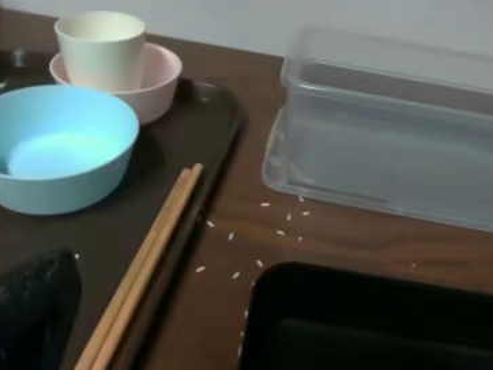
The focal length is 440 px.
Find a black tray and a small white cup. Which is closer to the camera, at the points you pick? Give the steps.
Black tray: pixel (191, 136), depth ≈ 41.9 cm
Small white cup: pixel (89, 48), depth ≈ 36.5 cm
Comparison: 36.5 < 41.9
Answer: small white cup
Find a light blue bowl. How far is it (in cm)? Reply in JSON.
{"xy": [45, 139], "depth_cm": 35.9}
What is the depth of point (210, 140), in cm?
41.6
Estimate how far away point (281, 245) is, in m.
0.322
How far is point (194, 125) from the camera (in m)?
0.435
